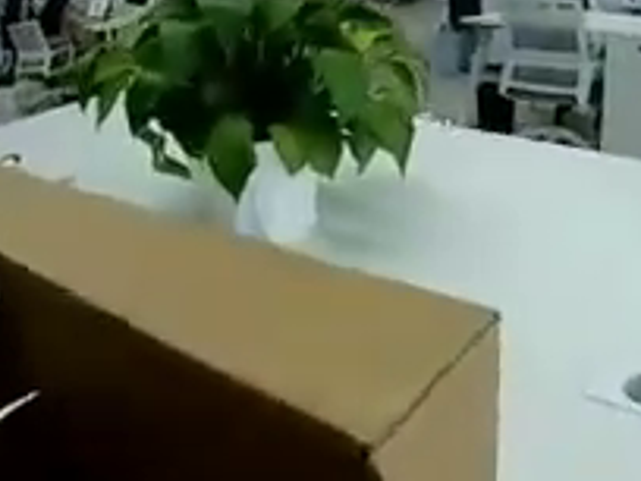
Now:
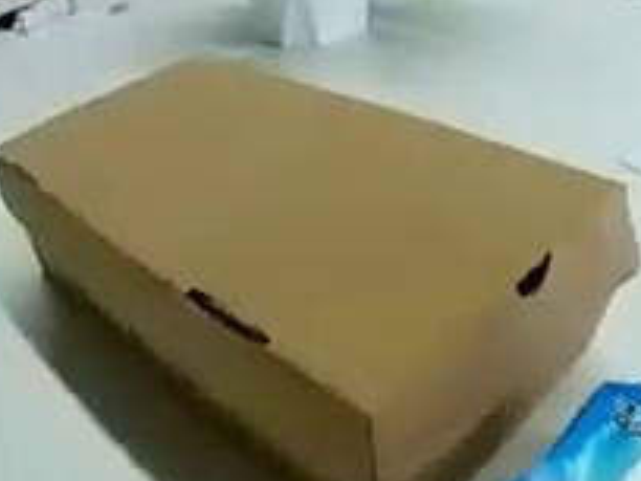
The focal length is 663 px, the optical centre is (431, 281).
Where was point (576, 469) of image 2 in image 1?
out of view
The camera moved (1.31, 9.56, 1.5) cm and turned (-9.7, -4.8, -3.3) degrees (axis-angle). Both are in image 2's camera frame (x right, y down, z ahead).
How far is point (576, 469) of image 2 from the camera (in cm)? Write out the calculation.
Same point in image 1: out of view, so can't triangulate
Depth by eye ~ 20.7 cm
